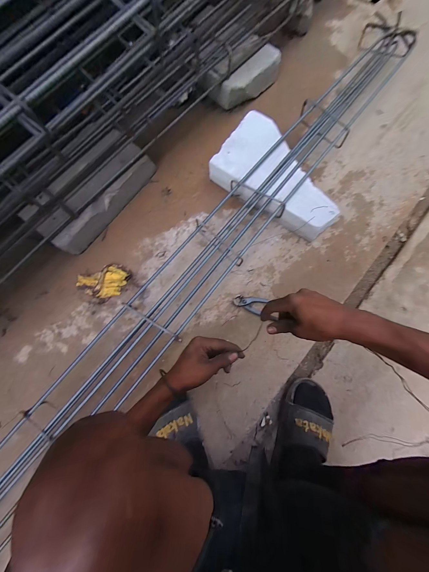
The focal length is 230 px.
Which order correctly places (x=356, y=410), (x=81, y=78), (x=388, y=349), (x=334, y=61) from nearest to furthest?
(x=388, y=349) < (x=81, y=78) < (x=356, y=410) < (x=334, y=61)

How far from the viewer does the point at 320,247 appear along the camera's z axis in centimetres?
62.6

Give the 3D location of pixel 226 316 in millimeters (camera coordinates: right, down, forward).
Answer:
(31, 80, 592)

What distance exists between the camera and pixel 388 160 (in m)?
0.672

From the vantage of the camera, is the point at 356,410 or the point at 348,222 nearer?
the point at 356,410

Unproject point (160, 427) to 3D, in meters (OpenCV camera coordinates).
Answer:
(-0.119, 0.309, 0.498)

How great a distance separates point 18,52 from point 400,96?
1007mm

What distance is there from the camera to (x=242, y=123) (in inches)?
24.32

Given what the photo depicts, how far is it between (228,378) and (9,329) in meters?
0.595

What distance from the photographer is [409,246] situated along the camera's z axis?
617 millimetres

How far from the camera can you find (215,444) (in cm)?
52.6

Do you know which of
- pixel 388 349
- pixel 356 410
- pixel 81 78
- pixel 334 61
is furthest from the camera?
pixel 334 61

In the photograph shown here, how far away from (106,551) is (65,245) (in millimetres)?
598

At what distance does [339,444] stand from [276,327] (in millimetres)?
391

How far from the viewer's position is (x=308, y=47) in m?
0.781

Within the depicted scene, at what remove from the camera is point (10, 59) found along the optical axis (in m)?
0.402

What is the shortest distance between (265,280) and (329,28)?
94.2cm

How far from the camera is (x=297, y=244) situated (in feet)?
2.068

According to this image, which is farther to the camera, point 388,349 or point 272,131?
point 272,131

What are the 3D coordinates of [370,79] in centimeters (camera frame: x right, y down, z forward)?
(43.8, -58.0, 63.8)

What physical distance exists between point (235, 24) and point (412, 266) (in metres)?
0.794

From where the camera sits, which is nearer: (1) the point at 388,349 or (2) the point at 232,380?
(1) the point at 388,349

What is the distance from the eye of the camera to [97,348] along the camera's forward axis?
23.47 inches
